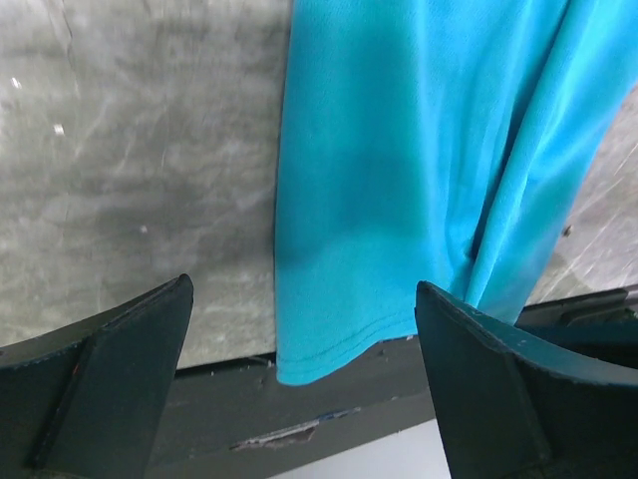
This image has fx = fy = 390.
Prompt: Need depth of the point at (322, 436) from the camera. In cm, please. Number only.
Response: 28.2

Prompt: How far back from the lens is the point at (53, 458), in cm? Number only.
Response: 7.5

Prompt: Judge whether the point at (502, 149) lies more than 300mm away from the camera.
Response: no

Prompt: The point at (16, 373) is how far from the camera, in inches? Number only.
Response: 2.5

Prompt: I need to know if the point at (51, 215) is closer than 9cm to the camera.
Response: no

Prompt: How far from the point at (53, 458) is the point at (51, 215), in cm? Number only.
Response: 8.8

